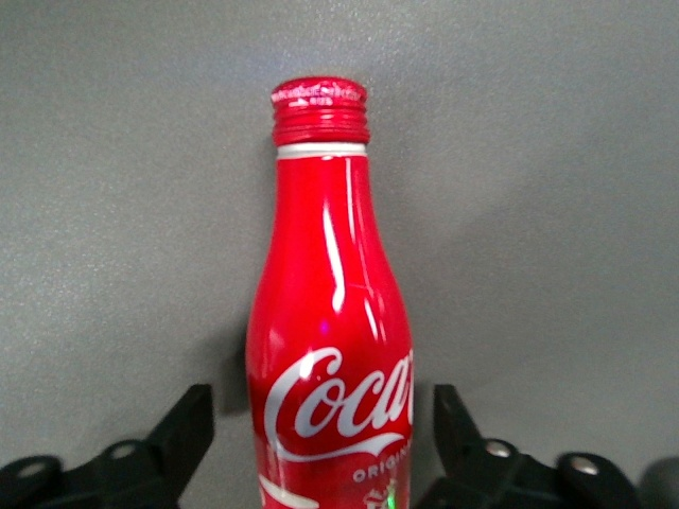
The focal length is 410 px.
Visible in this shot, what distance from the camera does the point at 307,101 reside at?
0.352 feet

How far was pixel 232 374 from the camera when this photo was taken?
0.494 feet

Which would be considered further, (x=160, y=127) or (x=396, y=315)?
(x=160, y=127)

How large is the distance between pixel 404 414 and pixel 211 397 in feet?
0.22

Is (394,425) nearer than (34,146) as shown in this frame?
Yes

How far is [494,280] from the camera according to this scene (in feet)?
0.52

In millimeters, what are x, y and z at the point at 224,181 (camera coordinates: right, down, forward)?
(-41, -25, 141)

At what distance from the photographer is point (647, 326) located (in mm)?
169

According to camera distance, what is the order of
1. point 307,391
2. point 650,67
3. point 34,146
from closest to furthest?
point 307,391 < point 34,146 < point 650,67

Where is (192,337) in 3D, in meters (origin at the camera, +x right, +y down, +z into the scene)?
(-0.055, 0.030, 0.147)

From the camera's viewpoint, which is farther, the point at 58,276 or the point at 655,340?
the point at 655,340

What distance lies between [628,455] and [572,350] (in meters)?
0.06

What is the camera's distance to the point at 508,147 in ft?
0.50

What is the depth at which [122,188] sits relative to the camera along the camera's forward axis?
0.14 meters

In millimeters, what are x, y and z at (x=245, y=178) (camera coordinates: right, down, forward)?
(-34, -26, 142)

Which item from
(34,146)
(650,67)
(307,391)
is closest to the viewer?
(307,391)

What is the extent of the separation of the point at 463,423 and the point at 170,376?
0.10 m

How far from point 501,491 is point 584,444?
122 millimetres

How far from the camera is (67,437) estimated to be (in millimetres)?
147

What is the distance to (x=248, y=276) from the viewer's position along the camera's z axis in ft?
0.48

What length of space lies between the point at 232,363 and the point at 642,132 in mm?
179

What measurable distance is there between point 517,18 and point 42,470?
0.20 meters

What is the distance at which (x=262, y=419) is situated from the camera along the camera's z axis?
0.11m
